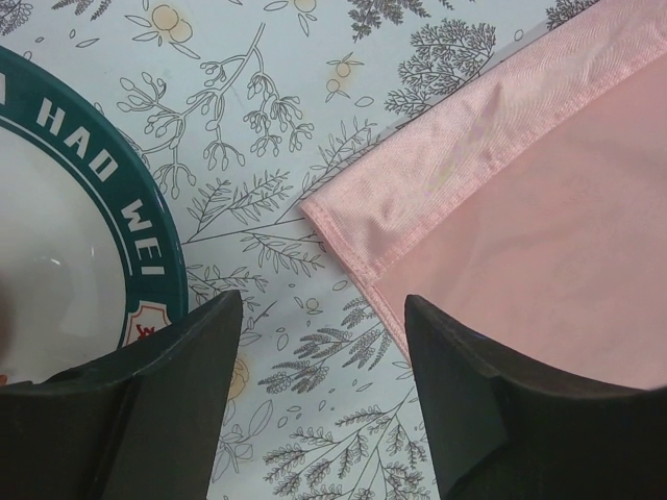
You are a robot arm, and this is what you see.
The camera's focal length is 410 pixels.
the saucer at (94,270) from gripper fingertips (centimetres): 9.9
